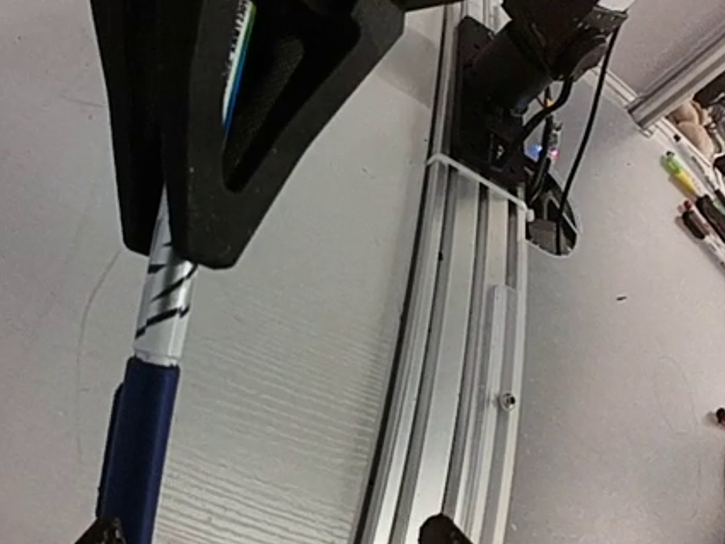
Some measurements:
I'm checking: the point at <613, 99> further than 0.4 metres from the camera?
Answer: yes
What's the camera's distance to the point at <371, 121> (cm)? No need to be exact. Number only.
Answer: 42
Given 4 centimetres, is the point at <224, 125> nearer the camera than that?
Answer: no
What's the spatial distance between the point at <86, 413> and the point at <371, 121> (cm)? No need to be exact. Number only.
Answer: 29
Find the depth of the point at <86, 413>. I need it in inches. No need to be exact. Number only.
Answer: 9
